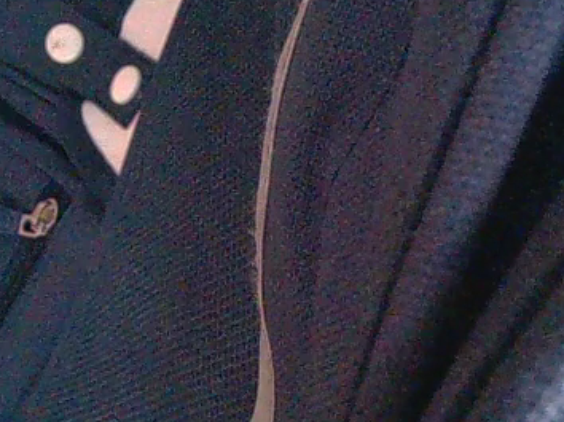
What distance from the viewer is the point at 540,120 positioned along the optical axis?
5.9cm

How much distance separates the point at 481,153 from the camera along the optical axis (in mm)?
59

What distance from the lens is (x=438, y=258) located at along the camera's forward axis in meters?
0.06

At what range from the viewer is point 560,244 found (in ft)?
0.17

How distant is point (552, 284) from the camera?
53 millimetres

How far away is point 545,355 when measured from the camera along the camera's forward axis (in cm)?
5.0

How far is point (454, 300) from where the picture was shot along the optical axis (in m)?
0.06
